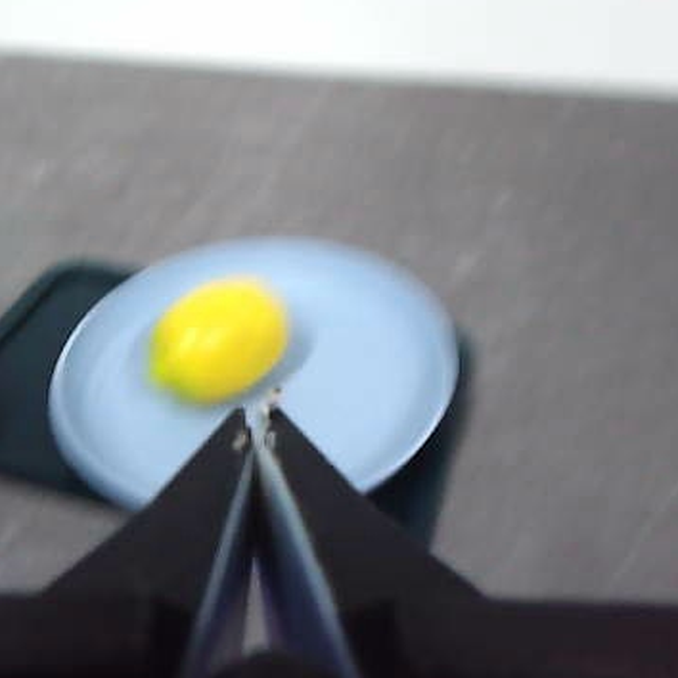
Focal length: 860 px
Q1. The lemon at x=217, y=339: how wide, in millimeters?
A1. 71 millimeters.

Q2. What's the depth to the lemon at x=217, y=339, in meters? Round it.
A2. 0.41 meters.

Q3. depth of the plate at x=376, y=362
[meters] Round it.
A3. 0.45 meters.

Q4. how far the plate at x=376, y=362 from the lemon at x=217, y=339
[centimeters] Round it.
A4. 9 centimeters.

